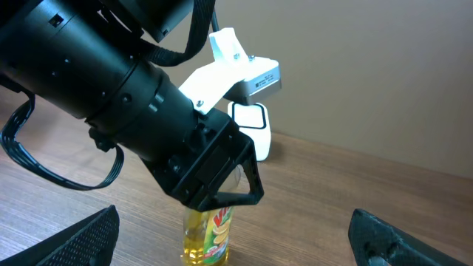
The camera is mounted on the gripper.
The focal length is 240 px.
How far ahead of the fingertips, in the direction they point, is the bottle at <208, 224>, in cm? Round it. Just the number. 10
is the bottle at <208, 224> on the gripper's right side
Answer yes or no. No
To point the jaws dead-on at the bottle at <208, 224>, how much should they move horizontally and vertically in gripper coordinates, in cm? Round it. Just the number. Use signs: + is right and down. (-2, 10)
